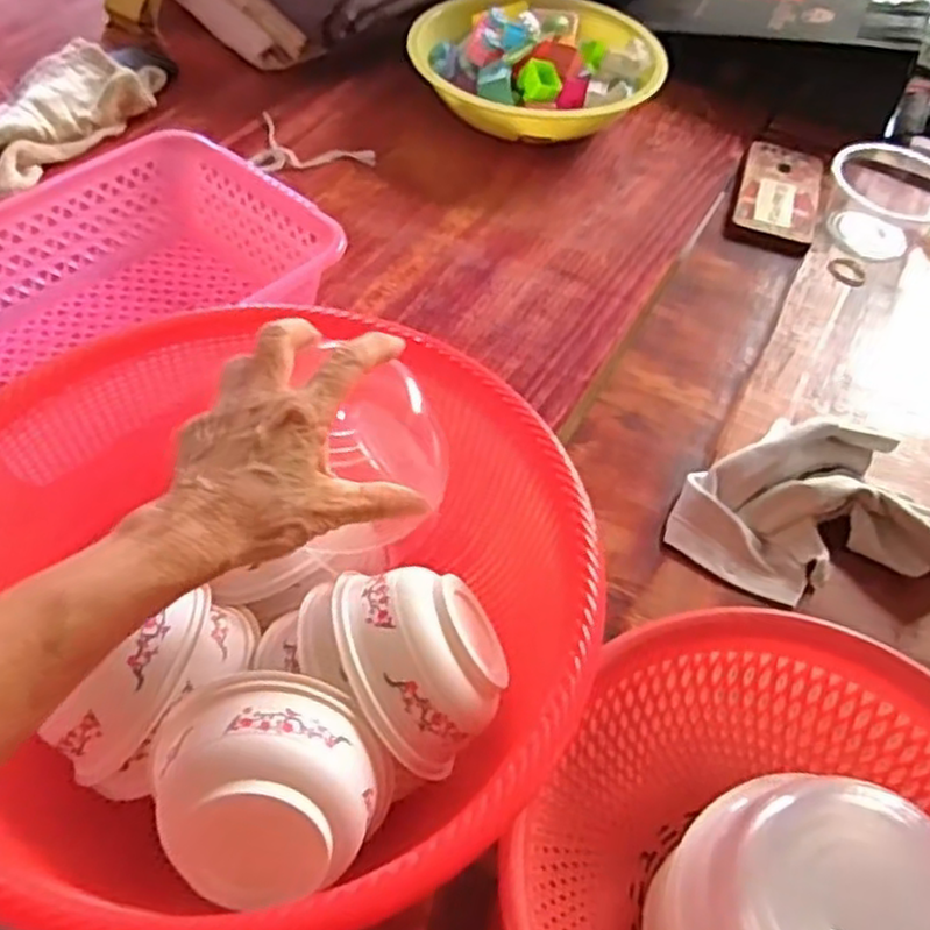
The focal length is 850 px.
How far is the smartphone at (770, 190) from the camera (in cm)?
83.4
